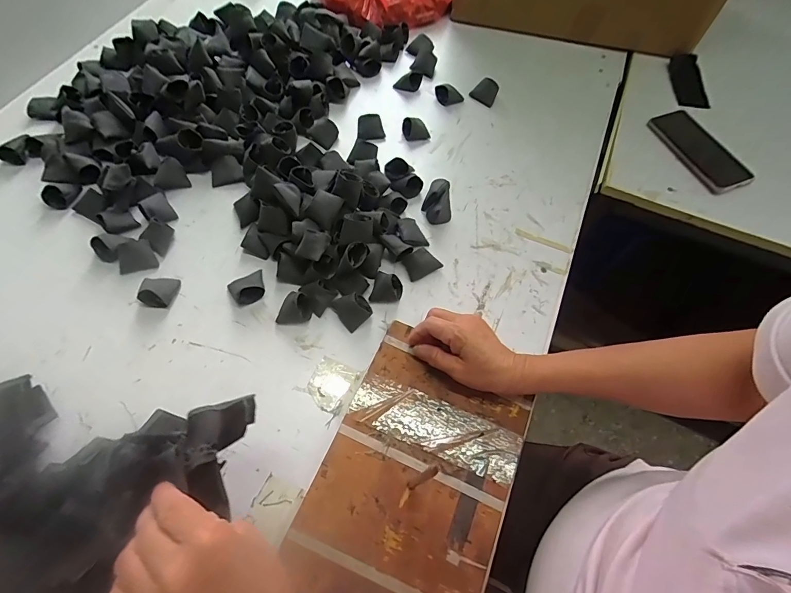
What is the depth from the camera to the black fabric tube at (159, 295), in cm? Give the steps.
Opposite edges: (137, 292), (178, 292)
Actual size parallel to the image plane ≈ 4.8 cm
Apparent size = 178 - 137 = 41 px
Focal length ≈ 400 px
Distance from the camera = focal length · actual size / apparent size = 400 · 4.8 / 41 = 46.8 cm
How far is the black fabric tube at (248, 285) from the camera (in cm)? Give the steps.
Opposite edges: (228, 291), (262, 276)
Actual size parallel to the image plane ≈ 4.5 cm
Apparent size = √((262 - 228)² + (291 - 276)²) = 37 px
Distance from the camera = focal length · actual size / apparent size = 400 · 4.5 / 37 = 48.6 cm
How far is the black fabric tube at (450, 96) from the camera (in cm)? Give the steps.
Opposite edges: (435, 96), (462, 96)
Actual size parallel to the image plane ≈ 4.4 cm
Apparent size = 462 - 435 = 27 px
Distance from the camera = focal length · actual size / apparent size = 400 · 4.4 / 27 = 65.2 cm
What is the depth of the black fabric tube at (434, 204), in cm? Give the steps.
Opposite edges: (436, 179), (438, 225)
Actual size parallel to the image plane ≈ 6.2 cm
Apparent size = √((438 - 436)² + (225 - 179)²) = 46 px
Distance from the camera = focal length · actual size / apparent size = 400 · 6.2 / 46 = 53.9 cm
